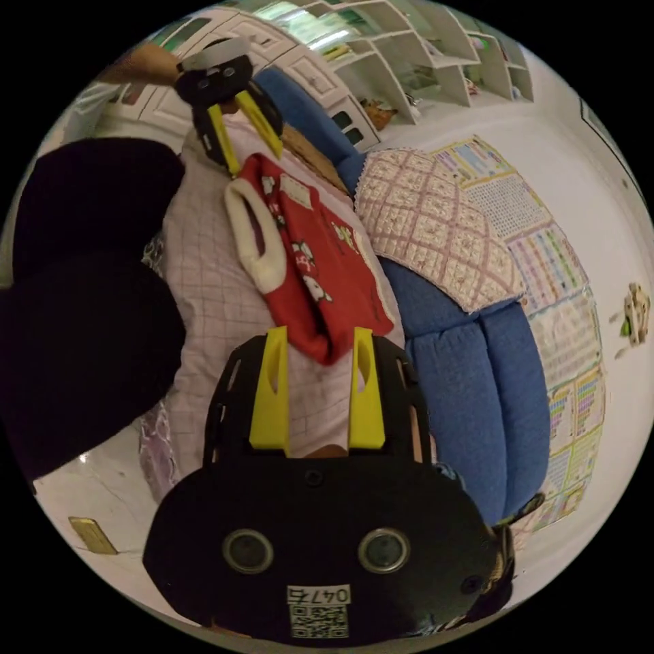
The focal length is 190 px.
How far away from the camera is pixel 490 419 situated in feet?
3.227

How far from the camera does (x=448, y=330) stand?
123.8 centimetres

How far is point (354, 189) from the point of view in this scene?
149.5cm

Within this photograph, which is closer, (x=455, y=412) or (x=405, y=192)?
(x=455, y=412)

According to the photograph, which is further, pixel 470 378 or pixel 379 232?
pixel 379 232

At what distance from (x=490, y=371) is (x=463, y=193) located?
153.9 centimetres

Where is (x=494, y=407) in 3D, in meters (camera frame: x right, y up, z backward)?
(1.156, -0.508, -1.001)

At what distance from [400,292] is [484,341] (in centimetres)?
73.3

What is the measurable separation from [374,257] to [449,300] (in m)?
0.619

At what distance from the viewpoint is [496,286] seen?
107.4 cm

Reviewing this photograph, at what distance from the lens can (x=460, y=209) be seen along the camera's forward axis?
1.170 meters

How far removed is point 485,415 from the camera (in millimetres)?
997

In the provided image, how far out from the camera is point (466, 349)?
1.130 meters

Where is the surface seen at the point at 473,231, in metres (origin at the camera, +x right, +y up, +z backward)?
(1.115, 0.800, -1.123)

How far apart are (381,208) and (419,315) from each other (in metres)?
0.926

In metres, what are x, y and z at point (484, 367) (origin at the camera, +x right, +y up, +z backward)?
(1.070, -0.228, -1.073)

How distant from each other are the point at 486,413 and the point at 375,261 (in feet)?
4.395

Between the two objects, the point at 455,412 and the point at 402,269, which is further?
the point at 402,269

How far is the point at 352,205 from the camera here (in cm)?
148.6

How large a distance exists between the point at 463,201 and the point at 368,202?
0.851 m

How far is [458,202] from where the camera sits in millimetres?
1184
